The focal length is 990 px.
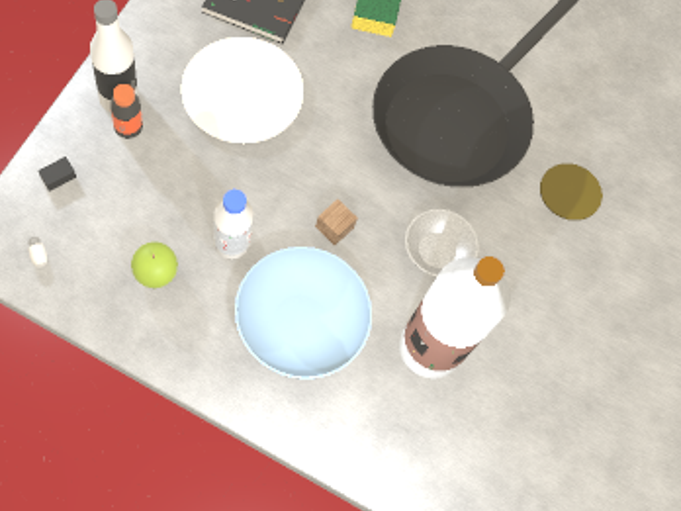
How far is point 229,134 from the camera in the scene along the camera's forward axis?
1.46 meters

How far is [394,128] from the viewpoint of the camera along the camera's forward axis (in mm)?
1509

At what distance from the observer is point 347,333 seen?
1.37 metres

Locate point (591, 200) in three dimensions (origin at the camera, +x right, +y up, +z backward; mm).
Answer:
(369, 82, -1506)

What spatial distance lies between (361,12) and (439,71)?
15.2cm

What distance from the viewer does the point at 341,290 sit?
139.1 cm

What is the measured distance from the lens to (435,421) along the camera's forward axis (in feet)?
4.46

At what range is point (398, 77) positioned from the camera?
1520 mm

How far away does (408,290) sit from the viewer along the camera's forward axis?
1.42 meters

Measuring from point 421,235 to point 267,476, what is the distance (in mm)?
822

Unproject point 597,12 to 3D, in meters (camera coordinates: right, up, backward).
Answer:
(0.416, 0.394, -1.637)

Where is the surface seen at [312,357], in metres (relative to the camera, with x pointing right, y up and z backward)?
(-0.039, -0.138, -1.362)

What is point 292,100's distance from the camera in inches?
58.84

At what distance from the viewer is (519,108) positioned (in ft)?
4.98
